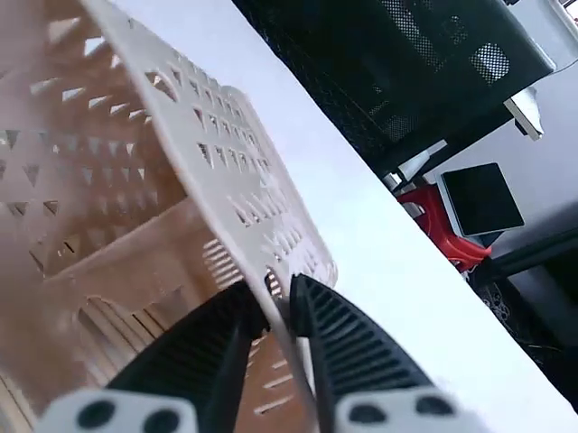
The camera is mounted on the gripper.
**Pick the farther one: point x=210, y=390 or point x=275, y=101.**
point x=275, y=101

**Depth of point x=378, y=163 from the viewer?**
722 millimetres

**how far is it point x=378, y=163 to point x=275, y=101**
335 millimetres

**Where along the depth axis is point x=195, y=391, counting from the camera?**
82 millimetres

